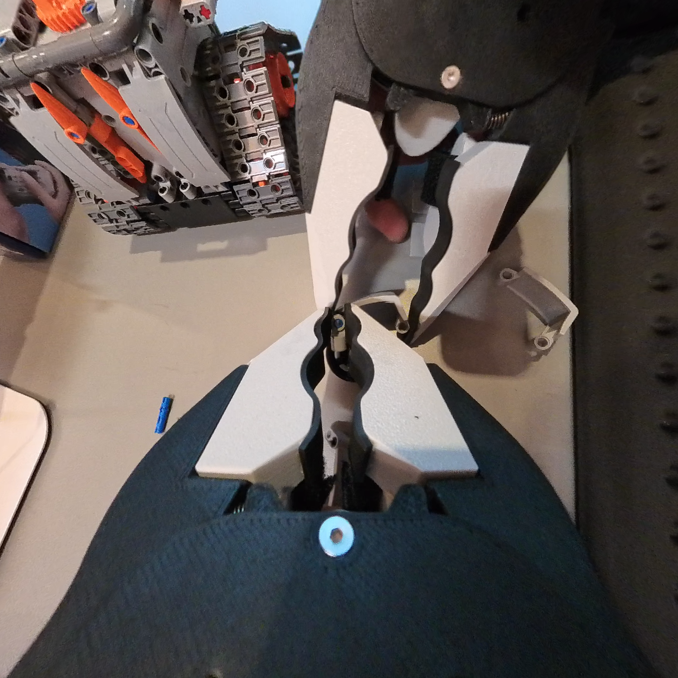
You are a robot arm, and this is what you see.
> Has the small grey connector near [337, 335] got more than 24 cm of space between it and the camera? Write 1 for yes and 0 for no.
0
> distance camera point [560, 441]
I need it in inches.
5.8 in
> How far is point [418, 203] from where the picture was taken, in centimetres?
19.1 cm
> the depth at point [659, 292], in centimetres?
13.5 cm
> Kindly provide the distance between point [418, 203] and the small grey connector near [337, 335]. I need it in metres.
0.117 m
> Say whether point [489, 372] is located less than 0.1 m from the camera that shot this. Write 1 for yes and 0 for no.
0
